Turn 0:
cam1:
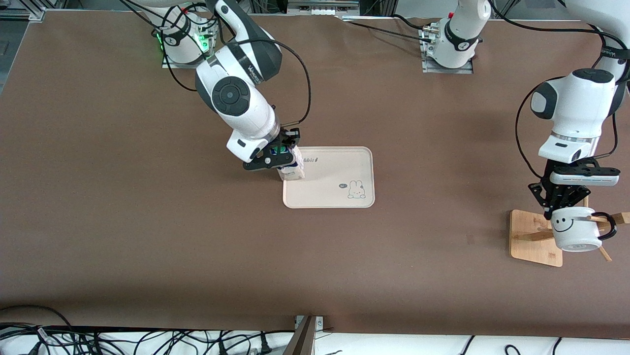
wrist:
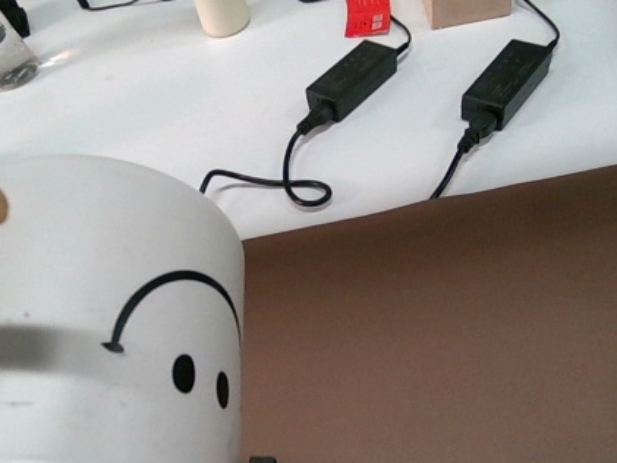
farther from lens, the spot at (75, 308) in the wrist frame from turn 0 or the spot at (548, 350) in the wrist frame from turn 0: The spot at (548, 350) in the wrist frame from turn 0
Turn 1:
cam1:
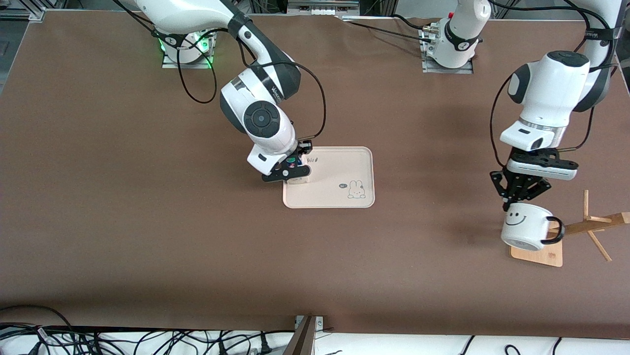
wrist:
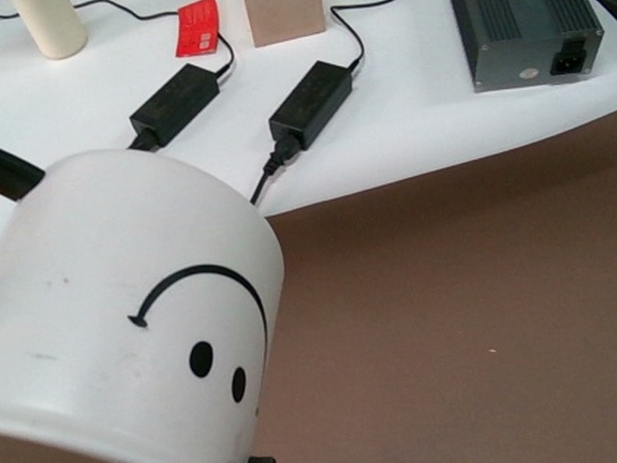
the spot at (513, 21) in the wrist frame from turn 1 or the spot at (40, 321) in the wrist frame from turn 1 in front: The spot at (40, 321) in the wrist frame from turn 1
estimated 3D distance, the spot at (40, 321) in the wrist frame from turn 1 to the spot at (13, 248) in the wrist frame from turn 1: 2.4 cm
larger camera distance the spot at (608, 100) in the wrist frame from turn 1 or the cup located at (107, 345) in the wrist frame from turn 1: The spot at (608, 100) in the wrist frame from turn 1
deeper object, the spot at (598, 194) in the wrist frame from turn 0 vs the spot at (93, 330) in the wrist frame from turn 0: The spot at (598, 194) in the wrist frame from turn 0
